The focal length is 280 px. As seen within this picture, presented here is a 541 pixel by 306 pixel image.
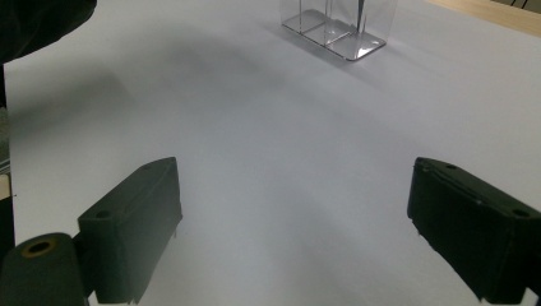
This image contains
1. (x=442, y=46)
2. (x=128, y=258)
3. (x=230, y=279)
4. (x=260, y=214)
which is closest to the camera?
(x=128, y=258)

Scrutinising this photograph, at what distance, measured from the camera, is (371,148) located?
21.9 cm

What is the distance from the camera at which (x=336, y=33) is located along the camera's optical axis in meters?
0.29

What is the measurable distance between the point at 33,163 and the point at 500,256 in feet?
1.04

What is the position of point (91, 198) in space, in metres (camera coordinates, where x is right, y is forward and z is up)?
(-0.138, 0.213, -0.035)

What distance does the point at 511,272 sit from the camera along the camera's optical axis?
0.06 metres

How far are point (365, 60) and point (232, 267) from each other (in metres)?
0.24

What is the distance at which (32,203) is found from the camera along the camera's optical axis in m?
0.22

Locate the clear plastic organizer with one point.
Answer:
[338, 29]

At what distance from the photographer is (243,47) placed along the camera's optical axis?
331mm

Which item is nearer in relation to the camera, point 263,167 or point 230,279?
point 230,279

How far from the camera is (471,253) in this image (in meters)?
0.07

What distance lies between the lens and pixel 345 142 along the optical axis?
0.737 feet

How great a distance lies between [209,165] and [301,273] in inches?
4.28

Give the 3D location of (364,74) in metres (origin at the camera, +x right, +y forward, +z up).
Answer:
(0.094, 0.277, 0.078)

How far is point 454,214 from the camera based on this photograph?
2.91 inches

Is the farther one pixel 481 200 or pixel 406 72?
pixel 406 72

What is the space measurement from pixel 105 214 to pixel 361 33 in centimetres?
27.8
